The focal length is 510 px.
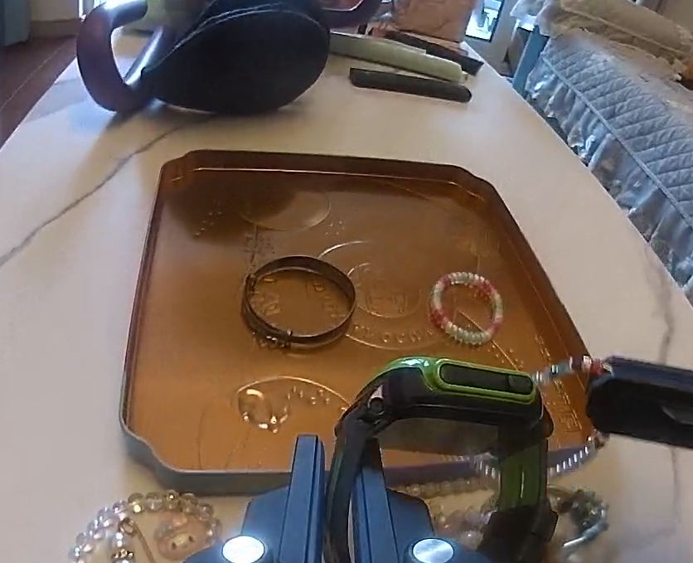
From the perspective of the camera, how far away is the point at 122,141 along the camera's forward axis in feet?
1.24

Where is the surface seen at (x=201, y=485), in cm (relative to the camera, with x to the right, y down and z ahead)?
(-5.9, 8.2, 18.7)

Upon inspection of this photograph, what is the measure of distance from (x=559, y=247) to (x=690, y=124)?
880 mm

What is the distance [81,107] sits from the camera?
1.350 feet

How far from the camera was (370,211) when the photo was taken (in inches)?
14.16

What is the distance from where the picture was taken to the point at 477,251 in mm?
350

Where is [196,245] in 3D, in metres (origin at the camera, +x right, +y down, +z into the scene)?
(-0.091, -0.022, 0.301)

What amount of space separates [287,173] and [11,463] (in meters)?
0.27

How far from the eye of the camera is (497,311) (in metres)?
0.30

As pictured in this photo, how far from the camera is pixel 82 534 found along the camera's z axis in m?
0.17

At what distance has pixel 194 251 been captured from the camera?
0.30 metres

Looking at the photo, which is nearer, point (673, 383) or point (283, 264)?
point (673, 383)

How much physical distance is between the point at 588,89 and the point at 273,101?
1173 millimetres

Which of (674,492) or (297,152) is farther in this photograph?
(297,152)

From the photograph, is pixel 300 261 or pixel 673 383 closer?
pixel 673 383

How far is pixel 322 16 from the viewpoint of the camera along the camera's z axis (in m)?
0.42

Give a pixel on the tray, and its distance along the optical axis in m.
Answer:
(167, 252), 0.292 m

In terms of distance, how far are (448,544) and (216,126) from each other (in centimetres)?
40.6
